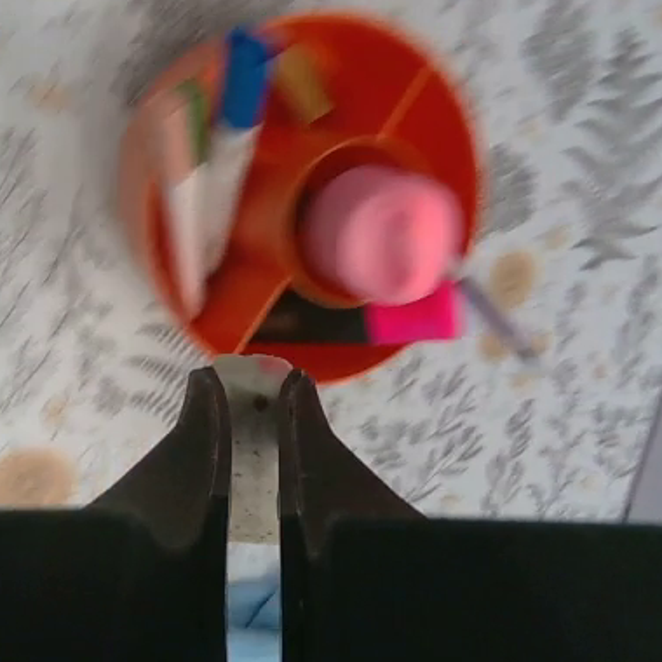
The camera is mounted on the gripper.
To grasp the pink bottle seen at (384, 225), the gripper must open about 5 cm.
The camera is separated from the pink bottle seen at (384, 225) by 21 cm.
